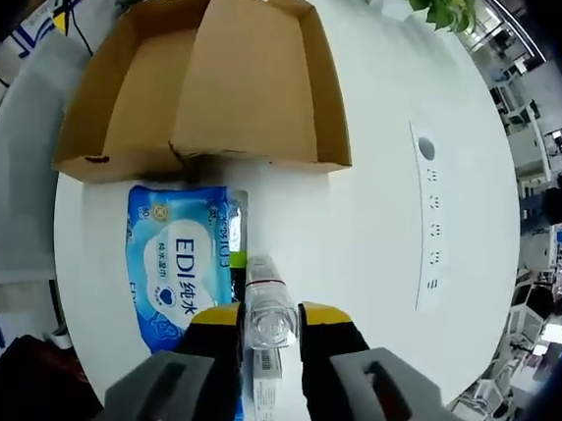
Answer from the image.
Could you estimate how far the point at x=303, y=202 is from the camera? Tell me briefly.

226 mm.

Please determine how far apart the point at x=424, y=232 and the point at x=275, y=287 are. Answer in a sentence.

My estimate is 246 mm.

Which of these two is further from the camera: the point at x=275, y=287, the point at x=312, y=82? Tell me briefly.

Looks like the point at x=312, y=82.

